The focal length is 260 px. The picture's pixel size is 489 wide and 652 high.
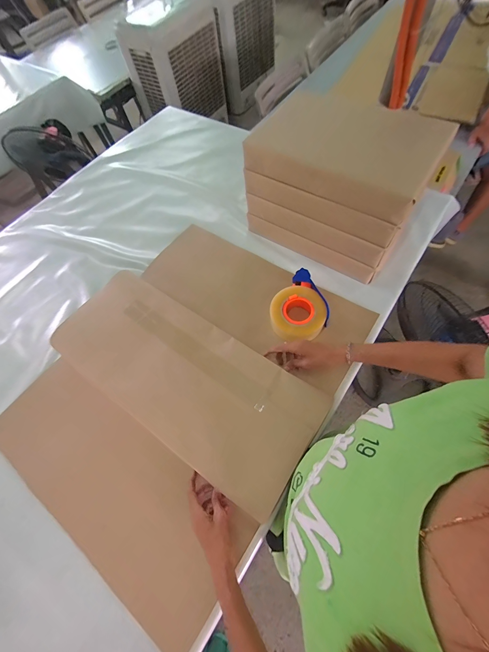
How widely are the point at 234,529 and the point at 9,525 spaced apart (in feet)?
1.496

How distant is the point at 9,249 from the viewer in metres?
0.840

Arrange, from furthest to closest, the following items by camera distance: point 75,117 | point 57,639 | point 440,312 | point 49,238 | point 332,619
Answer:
point 75,117
point 49,238
point 440,312
point 57,639
point 332,619

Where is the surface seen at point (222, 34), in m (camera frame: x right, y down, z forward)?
(-0.113, -1.524, 1.384)

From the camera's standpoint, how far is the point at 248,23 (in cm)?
140.1

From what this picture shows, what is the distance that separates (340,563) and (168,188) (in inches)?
40.14

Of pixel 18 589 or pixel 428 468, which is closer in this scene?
pixel 428 468

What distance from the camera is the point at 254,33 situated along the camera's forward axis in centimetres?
145.5

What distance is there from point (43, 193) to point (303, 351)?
5.813 feet

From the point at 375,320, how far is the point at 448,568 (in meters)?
0.539

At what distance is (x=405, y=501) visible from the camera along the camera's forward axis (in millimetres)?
215

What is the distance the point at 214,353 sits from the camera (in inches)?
22.75

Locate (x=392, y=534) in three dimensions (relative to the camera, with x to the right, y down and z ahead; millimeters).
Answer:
(114, 161, 204)

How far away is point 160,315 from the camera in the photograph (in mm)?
630

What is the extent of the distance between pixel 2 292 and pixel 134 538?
753mm

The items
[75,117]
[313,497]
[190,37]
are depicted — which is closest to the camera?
[313,497]

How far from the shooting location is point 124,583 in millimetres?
462

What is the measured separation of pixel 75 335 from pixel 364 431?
642 millimetres

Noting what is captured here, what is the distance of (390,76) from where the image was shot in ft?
2.231

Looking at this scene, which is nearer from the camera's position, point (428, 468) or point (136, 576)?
point (428, 468)

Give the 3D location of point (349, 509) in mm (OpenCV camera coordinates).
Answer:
(99, 174, 250)

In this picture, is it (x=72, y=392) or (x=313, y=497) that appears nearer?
(x=313, y=497)

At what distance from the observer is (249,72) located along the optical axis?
1.599 meters
